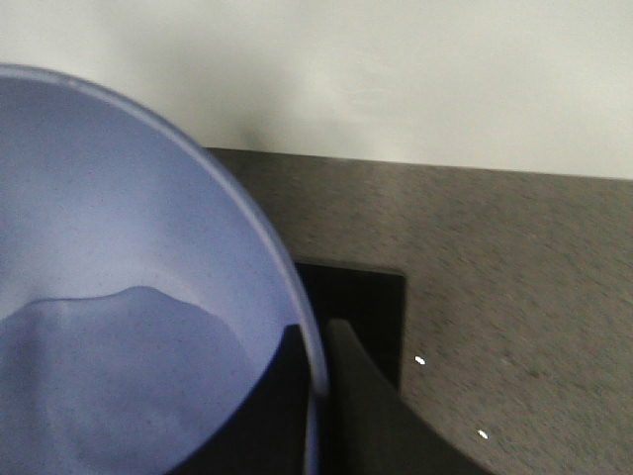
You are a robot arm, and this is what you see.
point <288, 317> camera distance:
5.5in
larger camera distance point <607, 232> or point <137, 21>:
point <607, 232>
spatial distance point <131, 441> to point <332, 151>:
12.6in
point <279, 400>-point <605, 280> closer to camera:
point <279, 400>
depth reading for point <131, 441>:
6.2in
